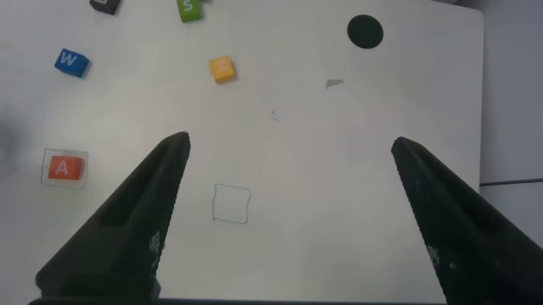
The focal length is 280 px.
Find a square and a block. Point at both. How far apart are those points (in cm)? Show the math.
Square: at (232, 196), depth ≈ 37.9 cm
Block: at (72, 63), depth ≈ 37.2 cm
Gap in the image plane ≈ 28.5 cm
Depth gap = 37.9 − 37.2 = 0.7 cm
Straight-line distance = √(gap in the image plane² + depth gap²) = √(28.5² + 0.7²) = 28.5 cm
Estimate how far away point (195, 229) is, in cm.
36.9
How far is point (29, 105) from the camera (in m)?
0.374
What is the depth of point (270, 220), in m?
0.379
